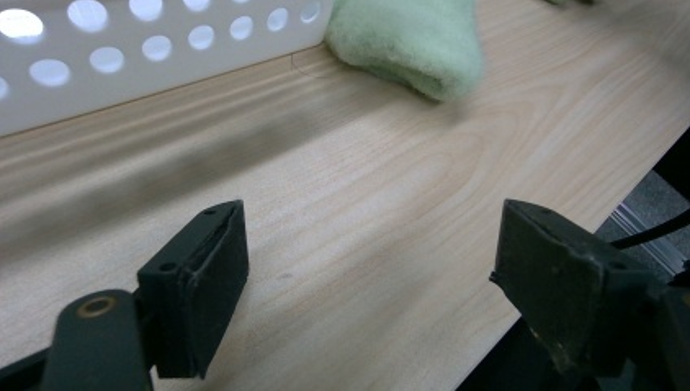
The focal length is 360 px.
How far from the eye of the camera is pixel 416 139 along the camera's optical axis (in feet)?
0.500

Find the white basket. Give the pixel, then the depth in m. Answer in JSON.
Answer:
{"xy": [121, 72], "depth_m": 0.113}

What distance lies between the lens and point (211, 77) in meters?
0.140

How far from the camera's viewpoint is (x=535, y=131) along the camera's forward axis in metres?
0.175

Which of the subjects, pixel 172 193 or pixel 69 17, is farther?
pixel 172 193

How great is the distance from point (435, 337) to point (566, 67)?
0.185 meters

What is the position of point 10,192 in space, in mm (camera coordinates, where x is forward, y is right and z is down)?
(102, -97, -1)

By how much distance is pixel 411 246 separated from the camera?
127mm

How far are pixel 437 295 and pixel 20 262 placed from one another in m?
0.123

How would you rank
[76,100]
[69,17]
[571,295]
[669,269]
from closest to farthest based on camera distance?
[571,295] < [69,17] < [76,100] < [669,269]

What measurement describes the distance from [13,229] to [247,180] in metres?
0.065

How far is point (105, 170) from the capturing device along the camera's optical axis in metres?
0.112

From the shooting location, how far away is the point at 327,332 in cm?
10.7

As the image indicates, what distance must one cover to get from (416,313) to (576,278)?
0.192 feet

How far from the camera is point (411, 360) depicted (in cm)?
10.9

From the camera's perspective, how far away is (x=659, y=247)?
3.087 ft

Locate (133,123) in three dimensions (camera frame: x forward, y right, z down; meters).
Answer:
(0.122, -0.073, -0.025)

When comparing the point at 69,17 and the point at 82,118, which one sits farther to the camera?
the point at 82,118
